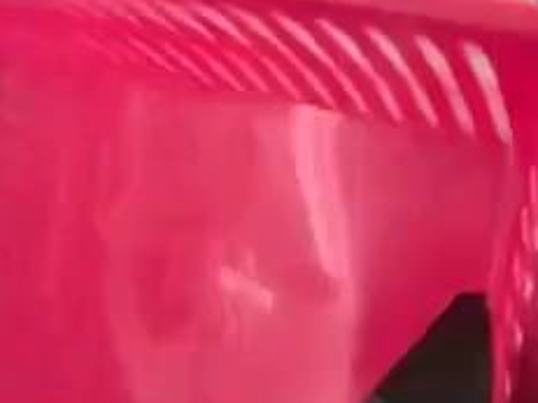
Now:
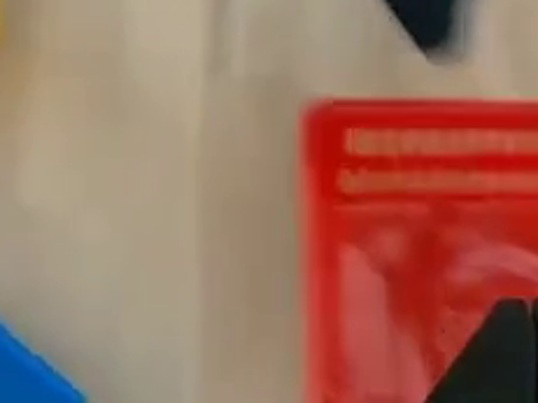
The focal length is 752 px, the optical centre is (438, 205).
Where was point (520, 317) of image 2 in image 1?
on the gripper
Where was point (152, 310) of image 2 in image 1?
out of view
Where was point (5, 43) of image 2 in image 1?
out of view
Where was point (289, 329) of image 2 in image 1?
hidden
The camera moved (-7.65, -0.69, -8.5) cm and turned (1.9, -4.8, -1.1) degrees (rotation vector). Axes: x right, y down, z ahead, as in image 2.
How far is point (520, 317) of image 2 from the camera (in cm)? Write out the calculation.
In image 1: it moves with the camera, so can't triangulate
Estimated depth: about 9.5 cm
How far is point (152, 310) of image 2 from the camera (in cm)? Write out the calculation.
In image 1: out of view, so can't triangulate
Estimated depth: about 39.5 cm
